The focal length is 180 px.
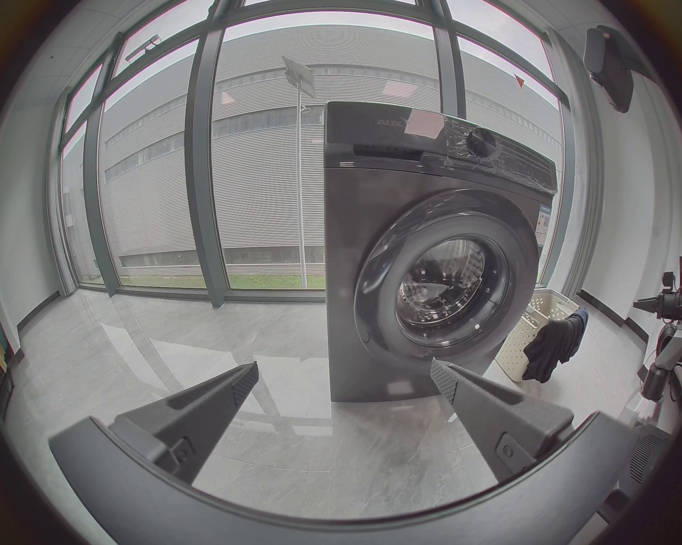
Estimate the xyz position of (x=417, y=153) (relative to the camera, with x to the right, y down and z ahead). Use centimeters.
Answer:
(13.3, -20.4, 27.0)

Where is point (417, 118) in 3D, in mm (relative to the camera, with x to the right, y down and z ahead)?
(133, -267, 247)

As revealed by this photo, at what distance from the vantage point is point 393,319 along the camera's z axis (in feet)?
1.306

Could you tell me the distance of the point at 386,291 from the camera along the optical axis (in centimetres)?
36.0

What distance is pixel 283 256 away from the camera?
1150 mm

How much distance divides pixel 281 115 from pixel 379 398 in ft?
4.679

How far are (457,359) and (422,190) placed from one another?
494 millimetres

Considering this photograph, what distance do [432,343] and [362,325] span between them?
235 millimetres

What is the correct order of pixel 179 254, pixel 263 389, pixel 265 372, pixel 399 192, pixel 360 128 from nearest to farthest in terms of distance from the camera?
pixel 360 128
pixel 399 192
pixel 263 389
pixel 265 372
pixel 179 254

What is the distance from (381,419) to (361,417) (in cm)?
6.9

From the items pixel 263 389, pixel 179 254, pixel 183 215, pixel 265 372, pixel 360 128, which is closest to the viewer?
pixel 360 128

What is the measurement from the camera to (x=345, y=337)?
1.434 feet

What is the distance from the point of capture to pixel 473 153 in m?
0.260

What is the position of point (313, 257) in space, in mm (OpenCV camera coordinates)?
(-171, -90, 1158)

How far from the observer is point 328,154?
0.280 metres

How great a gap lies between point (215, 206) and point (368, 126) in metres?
1.136

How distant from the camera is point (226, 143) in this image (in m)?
0.850

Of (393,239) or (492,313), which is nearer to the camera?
(393,239)

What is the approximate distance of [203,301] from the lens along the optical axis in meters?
1.165

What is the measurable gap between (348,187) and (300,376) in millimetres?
717

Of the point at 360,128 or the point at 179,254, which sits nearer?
the point at 360,128

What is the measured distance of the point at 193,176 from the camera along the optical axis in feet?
2.568
